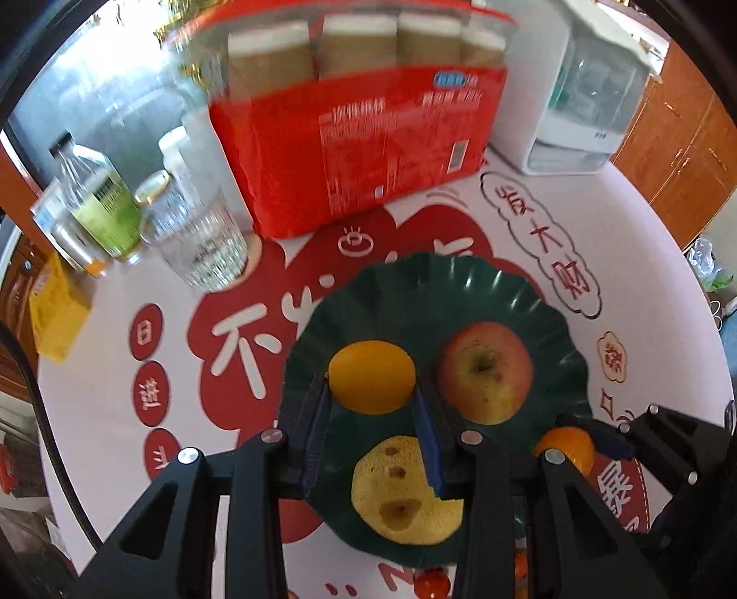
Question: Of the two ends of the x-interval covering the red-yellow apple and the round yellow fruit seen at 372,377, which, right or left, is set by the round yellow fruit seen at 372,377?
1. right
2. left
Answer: 2. left

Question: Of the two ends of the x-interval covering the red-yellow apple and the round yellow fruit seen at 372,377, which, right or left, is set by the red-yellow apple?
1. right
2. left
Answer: 1. right

